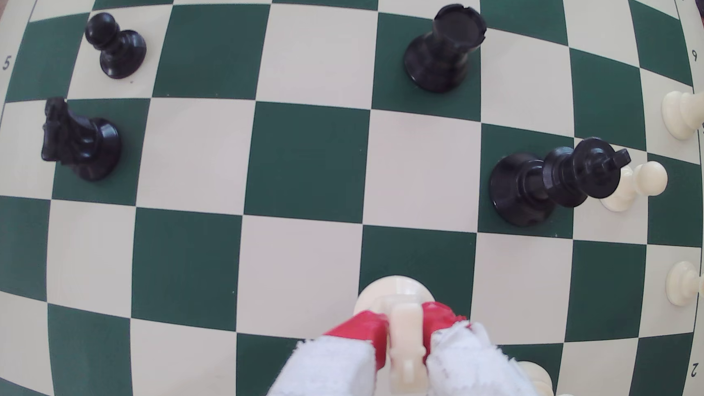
The spot at x=350, y=160 sits 16.4cm from the camera.
The spot at x=19, y=174 lies at roughly 15.3cm from the camera.
The photo places the spot at x=202, y=393 at a depth of 15.1cm.
The straight-line distance between the spot at x=384, y=268 and the spot at x=664, y=100 is 14.2cm.
The distance between the lens and the spot at x=691, y=261 is 17.2cm.
Relative to the camera, the spot at x=384, y=268 sits at a depth of 16.1cm.
Measured from the camera, the spot at x=664, y=100 is 17.6cm away.
Seen from the camera, the spot at x=565, y=53 lies at a depth of 17.5cm.
